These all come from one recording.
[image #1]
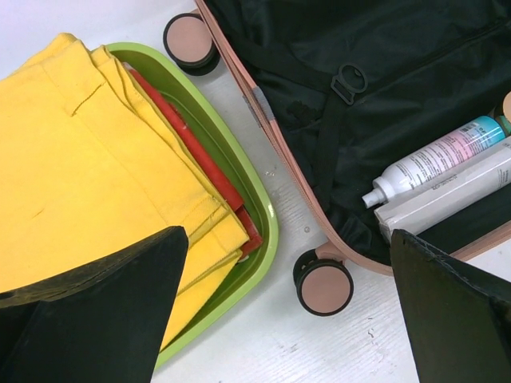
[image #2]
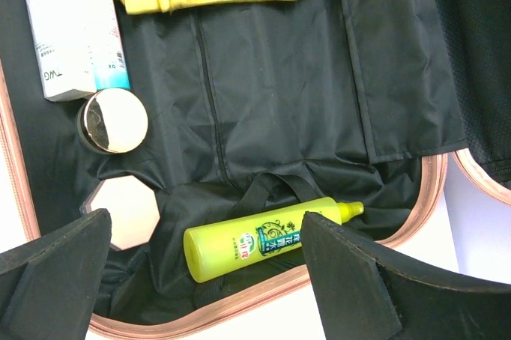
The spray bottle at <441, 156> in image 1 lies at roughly 0.35 metres from the camera.
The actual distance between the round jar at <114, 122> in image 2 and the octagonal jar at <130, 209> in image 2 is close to 0.08 metres.
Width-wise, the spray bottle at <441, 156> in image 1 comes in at 0.03 metres.
